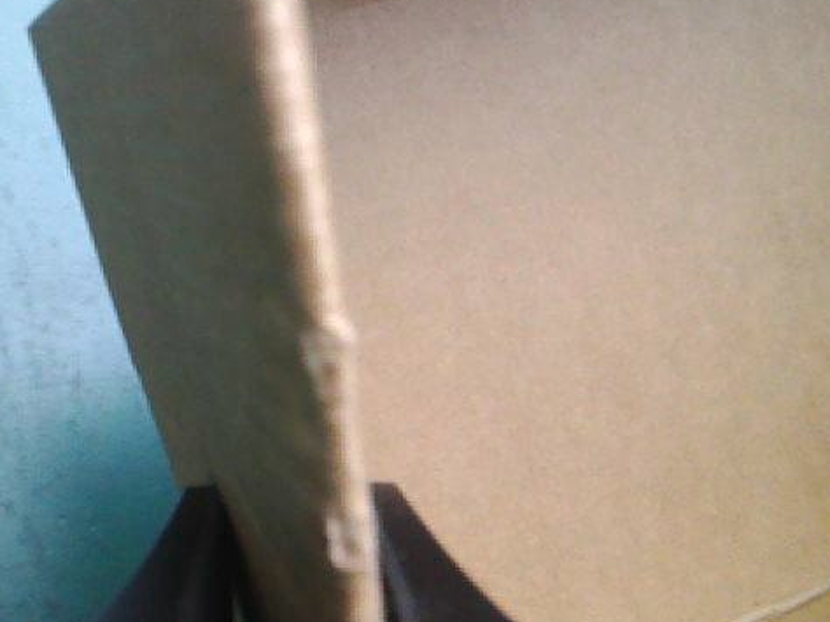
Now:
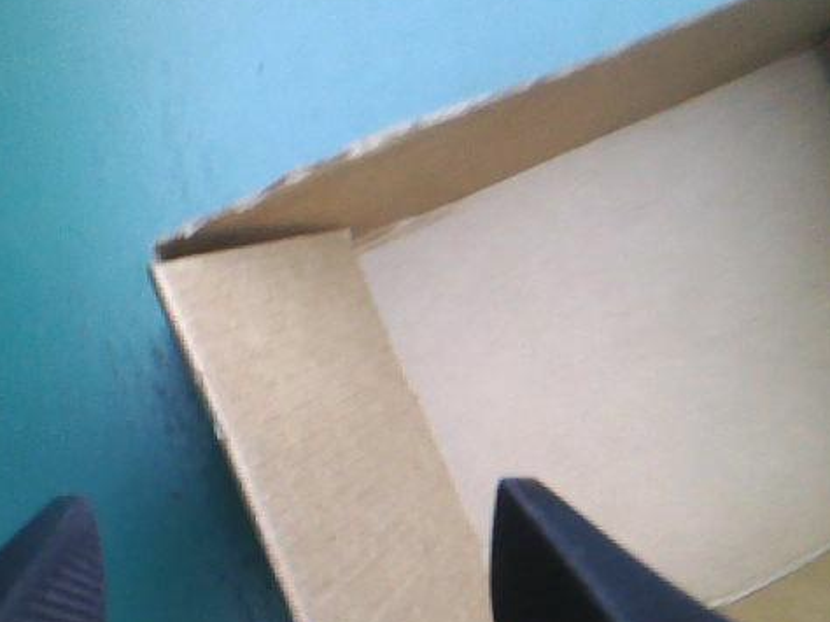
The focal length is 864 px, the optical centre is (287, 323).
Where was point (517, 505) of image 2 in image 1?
on the gripper
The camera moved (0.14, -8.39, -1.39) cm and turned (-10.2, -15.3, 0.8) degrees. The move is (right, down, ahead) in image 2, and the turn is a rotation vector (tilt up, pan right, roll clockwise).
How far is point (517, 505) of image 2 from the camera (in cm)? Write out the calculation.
In image 1: it moves with the camera, so can't triangulate
Depth ≈ 10.7 cm
